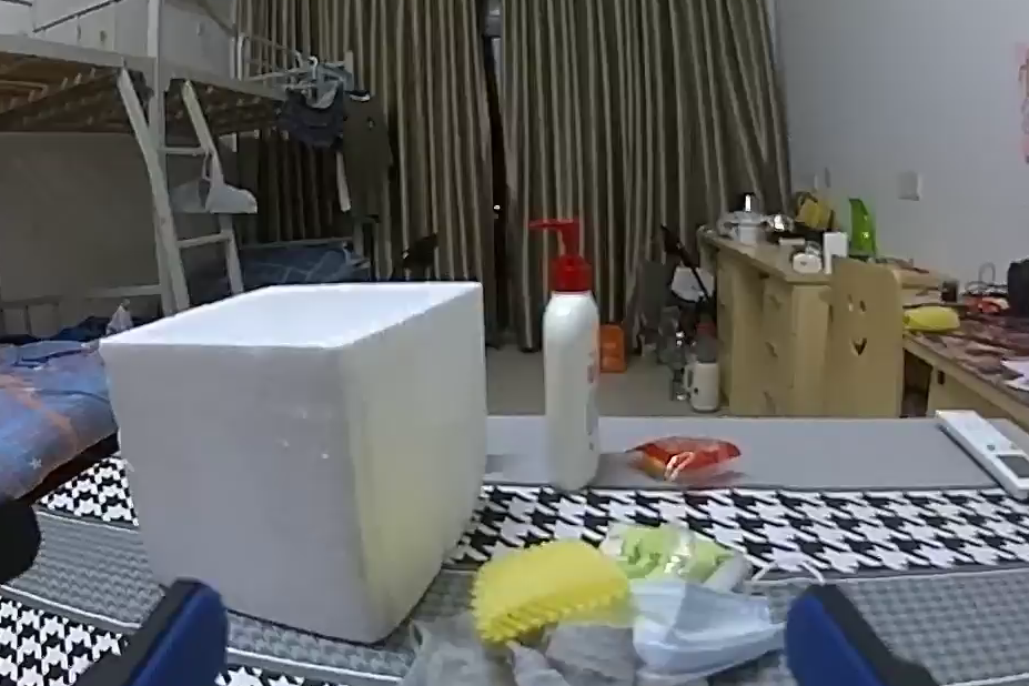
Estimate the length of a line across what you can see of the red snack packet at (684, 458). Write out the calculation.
Actual size ~ 8.5 cm
Opposite edges: (632, 458), (737, 458)
Size in pixels = 737 - 632 = 105 px
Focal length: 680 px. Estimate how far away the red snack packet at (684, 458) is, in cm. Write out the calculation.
Distance = focal length * actual size / size in pixels = 680 * 8.5 / 105 = 55.0 cm
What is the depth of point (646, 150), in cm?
369.2
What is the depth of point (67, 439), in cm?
133.4
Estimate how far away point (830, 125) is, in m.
2.756
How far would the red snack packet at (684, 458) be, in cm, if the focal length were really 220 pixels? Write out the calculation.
Distance = focal length * actual size / size in pixels = 220 * 8.5 / 105 = 17.8 cm
